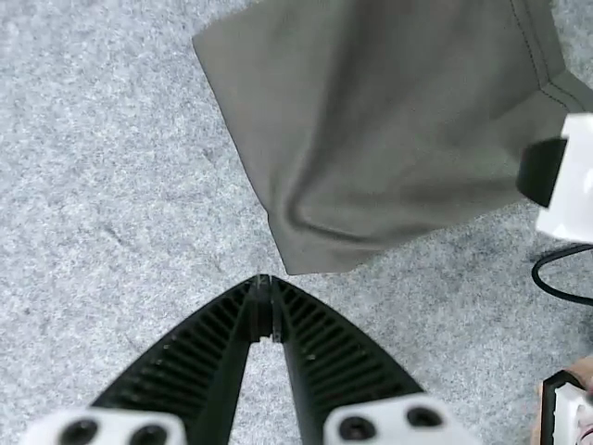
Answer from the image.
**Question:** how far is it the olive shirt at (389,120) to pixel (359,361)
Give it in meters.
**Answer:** Just about 0.175 m.

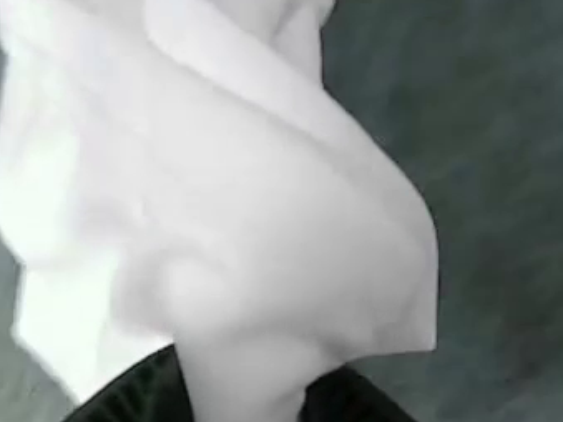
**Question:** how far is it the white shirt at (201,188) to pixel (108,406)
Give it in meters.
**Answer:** Just about 0.040 m.

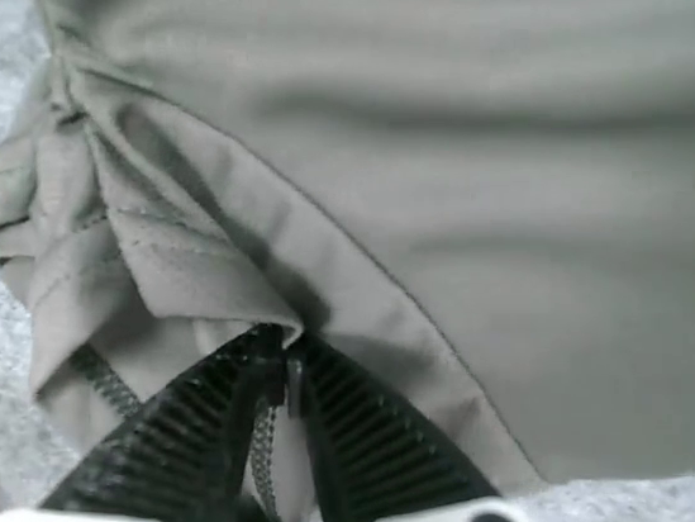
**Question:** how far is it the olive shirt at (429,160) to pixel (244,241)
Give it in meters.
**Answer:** Just about 0.042 m.

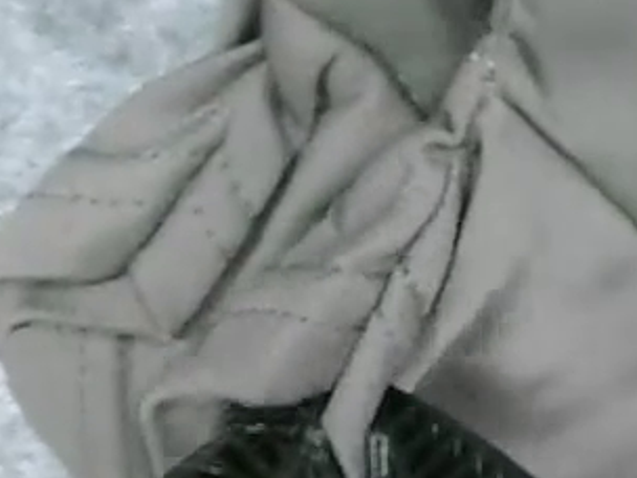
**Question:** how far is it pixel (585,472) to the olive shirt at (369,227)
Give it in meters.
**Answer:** Just about 0.051 m.

